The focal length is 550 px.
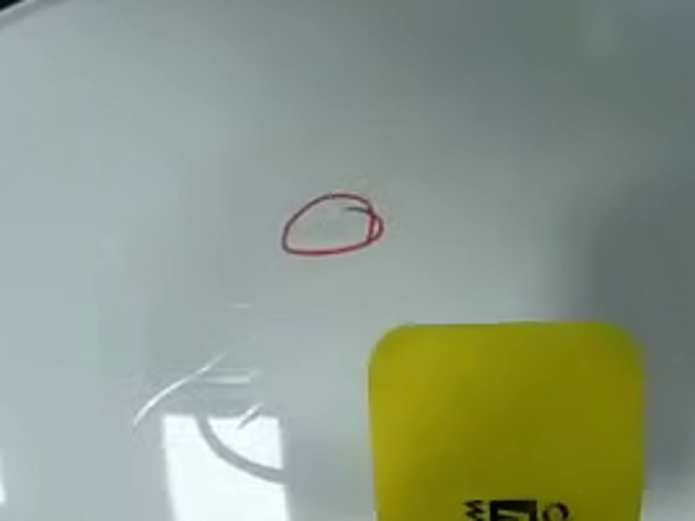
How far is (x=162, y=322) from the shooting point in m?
0.23

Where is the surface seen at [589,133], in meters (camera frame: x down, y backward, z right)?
(-0.054, -0.201, 0.094)

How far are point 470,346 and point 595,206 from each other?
14.1 centimetres

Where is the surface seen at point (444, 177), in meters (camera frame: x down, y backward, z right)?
(-0.033, -0.212, 0.037)

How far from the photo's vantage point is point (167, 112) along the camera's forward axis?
9.69 inches

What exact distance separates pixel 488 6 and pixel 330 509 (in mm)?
223

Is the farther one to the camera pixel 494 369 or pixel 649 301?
pixel 649 301

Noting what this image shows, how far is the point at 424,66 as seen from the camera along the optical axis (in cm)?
22.0

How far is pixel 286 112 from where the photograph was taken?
23.1cm

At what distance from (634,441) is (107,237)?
240mm

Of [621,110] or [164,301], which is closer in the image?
[621,110]

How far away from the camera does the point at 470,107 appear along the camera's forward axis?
21.3cm

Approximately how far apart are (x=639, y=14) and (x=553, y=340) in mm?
197

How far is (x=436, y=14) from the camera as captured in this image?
22.2cm

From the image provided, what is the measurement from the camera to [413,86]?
0.22 meters

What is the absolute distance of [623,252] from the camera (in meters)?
0.19

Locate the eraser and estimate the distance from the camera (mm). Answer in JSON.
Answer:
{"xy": [509, 454], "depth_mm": 79}

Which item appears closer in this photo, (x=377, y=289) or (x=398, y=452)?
(x=398, y=452)
